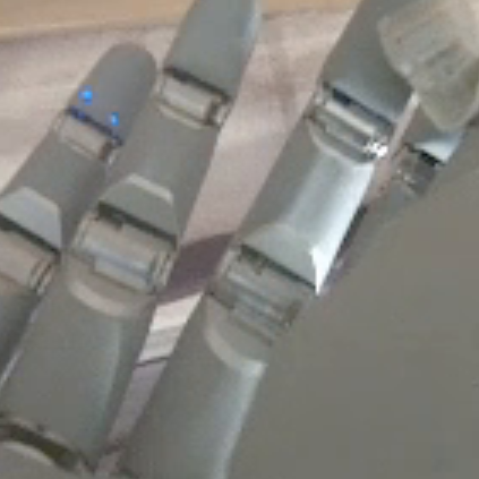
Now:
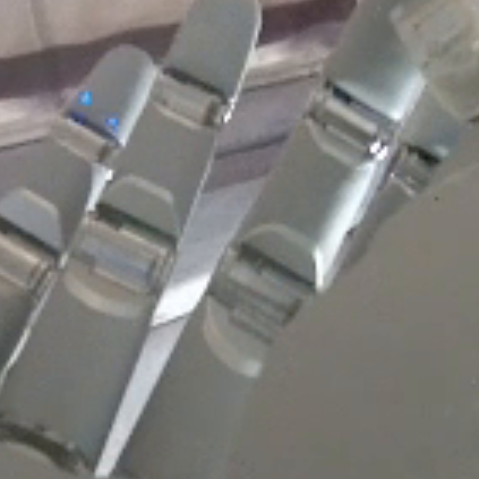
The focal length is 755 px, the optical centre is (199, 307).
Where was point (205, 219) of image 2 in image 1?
out of view
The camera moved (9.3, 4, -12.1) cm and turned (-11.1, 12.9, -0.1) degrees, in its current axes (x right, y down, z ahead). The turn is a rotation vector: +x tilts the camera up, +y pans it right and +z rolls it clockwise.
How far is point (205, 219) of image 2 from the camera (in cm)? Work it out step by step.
In image 1: out of view, so can't triangulate
Depth by eye ≈ 67.7 cm
